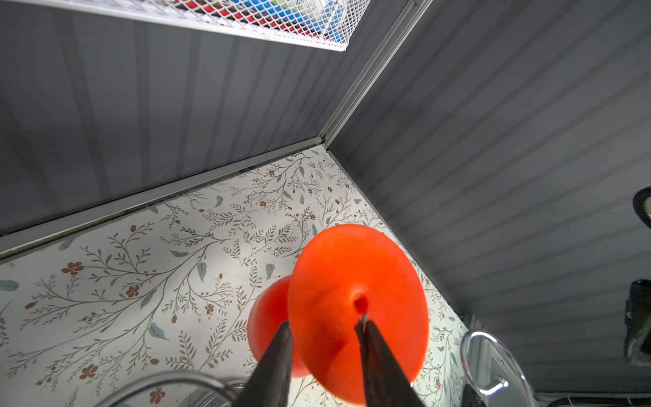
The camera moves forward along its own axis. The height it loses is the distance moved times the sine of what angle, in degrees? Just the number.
44
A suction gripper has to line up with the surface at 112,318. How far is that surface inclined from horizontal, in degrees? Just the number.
0
